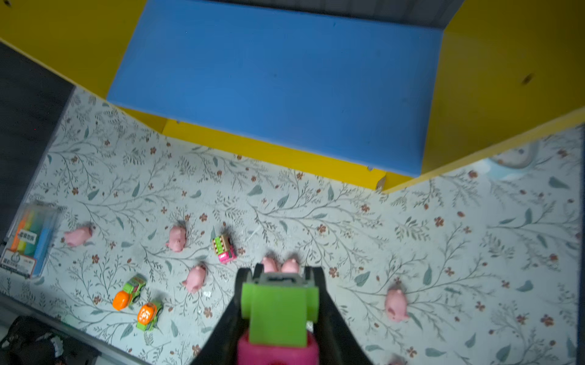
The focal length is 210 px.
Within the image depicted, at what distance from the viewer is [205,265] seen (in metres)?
0.41

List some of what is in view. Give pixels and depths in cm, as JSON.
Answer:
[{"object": "green-and-pink toy vehicle", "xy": [278, 318], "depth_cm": 6.3}]

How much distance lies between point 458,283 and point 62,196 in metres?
0.84

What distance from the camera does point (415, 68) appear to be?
0.915ft

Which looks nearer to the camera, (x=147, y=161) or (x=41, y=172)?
(x=147, y=161)

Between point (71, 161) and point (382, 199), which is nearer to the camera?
point (382, 199)

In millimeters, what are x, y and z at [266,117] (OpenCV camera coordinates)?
(-22, -81, 296)

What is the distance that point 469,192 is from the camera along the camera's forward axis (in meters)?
0.37

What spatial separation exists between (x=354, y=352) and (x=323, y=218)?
0.34m

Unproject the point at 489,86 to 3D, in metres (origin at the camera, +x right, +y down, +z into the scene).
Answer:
(0.172, -0.071, 0.170)

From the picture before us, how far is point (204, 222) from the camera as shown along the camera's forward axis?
1.402 ft

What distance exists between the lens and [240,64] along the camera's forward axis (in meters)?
0.32

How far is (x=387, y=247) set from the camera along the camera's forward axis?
1.222ft

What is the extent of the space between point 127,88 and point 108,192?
25.8cm

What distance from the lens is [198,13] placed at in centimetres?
34.6

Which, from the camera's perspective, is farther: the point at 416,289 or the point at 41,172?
the point at 41,172

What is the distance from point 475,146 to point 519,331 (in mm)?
366

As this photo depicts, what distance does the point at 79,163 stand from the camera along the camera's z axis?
49.6 centimetres
